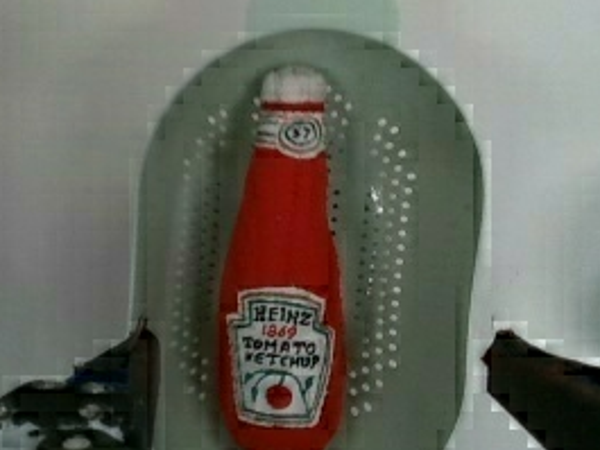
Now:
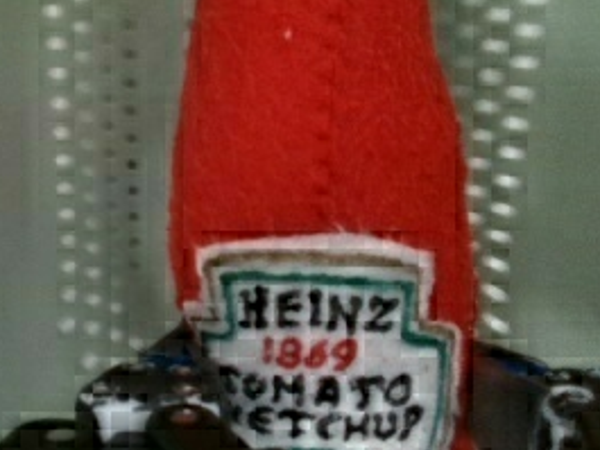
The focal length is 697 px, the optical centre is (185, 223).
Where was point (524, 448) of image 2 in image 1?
on the gripper
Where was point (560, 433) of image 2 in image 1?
on the gripper
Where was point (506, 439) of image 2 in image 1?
on the gripper
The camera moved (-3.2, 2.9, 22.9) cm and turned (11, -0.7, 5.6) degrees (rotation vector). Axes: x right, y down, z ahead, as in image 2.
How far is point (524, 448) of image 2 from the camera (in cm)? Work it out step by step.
In image 1: it moves with the camera, so can't triangulate
Depth by eye ≈ 12.5 cm
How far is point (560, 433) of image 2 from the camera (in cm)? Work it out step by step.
In image 1: it moves with the camera, so can't triangulate
Depth by eye ≈ 11.5 cm
